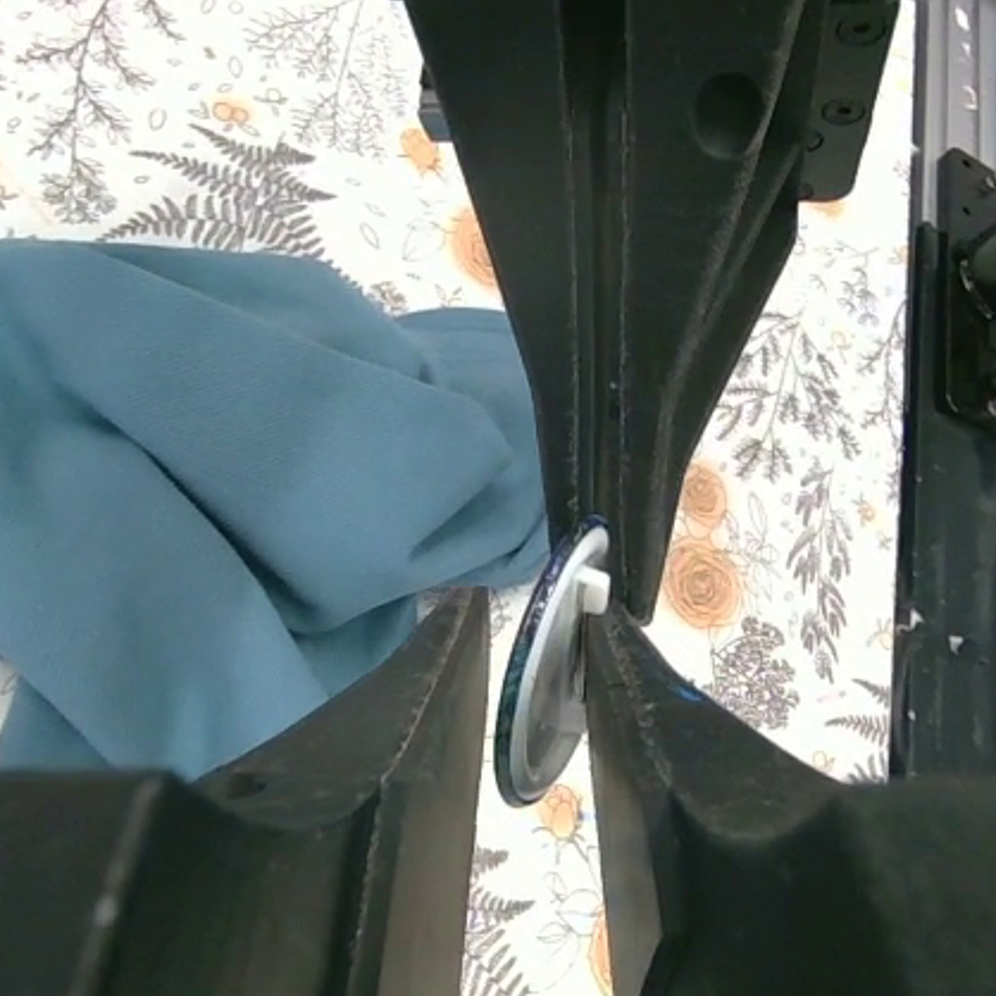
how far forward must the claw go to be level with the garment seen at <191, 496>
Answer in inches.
3.7
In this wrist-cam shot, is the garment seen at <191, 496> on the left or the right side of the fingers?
left
